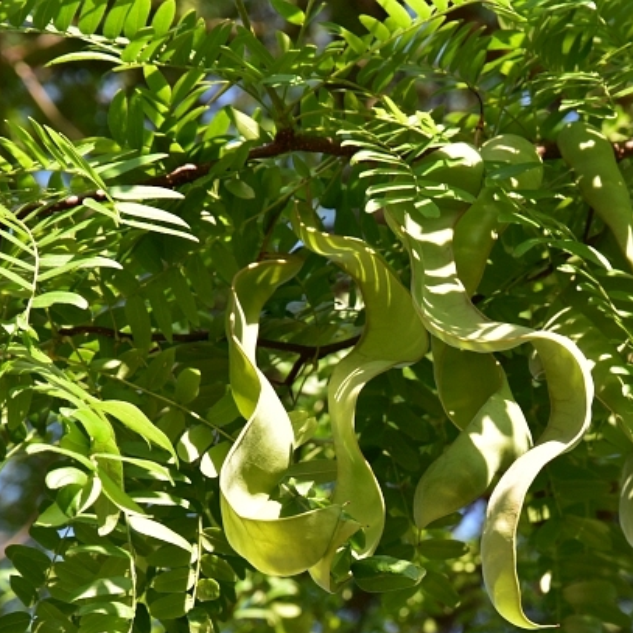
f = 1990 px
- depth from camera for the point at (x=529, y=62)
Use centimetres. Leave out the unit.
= 112.7
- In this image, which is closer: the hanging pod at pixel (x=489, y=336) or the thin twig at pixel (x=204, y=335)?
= hanging pod
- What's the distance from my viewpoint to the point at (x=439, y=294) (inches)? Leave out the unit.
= 36.4
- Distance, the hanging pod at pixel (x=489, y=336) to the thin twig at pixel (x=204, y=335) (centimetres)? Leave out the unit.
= 26.7
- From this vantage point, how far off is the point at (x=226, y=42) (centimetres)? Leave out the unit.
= 103.8
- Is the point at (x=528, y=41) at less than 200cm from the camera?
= Yes
